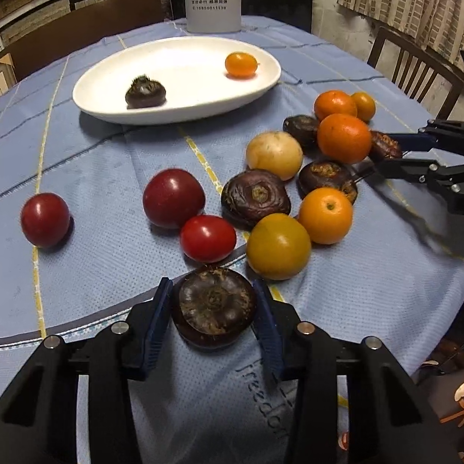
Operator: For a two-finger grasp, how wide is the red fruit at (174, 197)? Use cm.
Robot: 3.6
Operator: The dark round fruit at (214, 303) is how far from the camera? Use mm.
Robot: 103
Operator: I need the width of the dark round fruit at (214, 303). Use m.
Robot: 0.039
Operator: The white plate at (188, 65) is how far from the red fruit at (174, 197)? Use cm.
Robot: 26.4
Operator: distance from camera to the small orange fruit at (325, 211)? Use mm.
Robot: 120
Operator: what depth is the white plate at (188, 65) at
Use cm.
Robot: 27.9
